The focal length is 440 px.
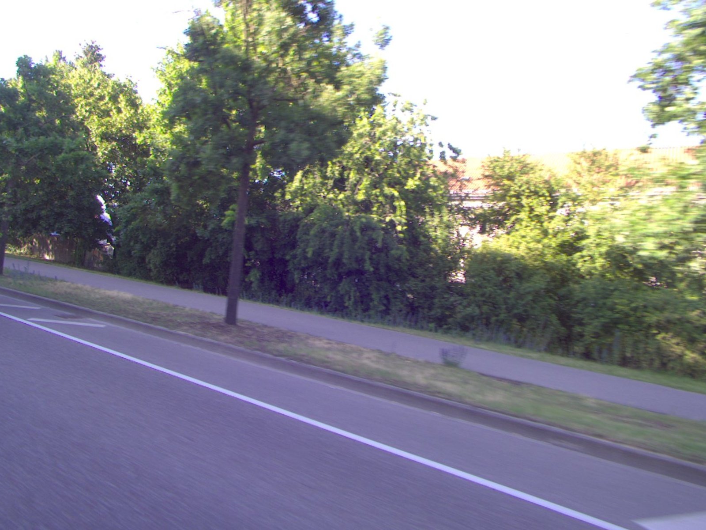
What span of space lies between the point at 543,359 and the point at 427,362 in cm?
422

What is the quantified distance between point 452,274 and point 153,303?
11504mm

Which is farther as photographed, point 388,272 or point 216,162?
point 388,272

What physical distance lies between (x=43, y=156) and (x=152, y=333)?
8.96 meters

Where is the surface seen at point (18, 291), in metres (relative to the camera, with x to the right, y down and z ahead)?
(-8.31, 0.63, 10.46)

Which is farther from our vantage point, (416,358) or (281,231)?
(281,231)

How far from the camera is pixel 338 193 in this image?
16842 millimetres

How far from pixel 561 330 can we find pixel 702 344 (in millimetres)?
3354

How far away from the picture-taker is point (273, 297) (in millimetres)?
18097

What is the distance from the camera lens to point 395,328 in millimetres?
13155

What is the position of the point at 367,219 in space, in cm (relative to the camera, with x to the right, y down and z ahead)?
(49, -152, 1519)

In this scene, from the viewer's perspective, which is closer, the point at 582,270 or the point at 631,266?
the point at 631,266

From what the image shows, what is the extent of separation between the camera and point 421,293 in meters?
15.7

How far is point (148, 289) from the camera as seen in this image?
49.1 ft

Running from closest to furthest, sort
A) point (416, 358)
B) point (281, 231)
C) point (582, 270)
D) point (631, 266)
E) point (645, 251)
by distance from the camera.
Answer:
point (645, 251), point (416, 358), point (631, 266), point (582, 270), point (281, 231)

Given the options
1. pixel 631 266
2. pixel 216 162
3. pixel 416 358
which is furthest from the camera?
pixel 631 266

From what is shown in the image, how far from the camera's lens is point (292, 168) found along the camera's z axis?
341 inches

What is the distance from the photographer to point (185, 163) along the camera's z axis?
9456 mm

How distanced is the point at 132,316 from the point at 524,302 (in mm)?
10797

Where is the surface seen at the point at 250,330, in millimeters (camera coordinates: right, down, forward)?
(-2166, 1337, 9080)

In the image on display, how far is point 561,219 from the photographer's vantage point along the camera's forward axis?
15801mm

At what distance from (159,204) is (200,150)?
32.3 feet

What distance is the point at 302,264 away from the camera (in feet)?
53.3
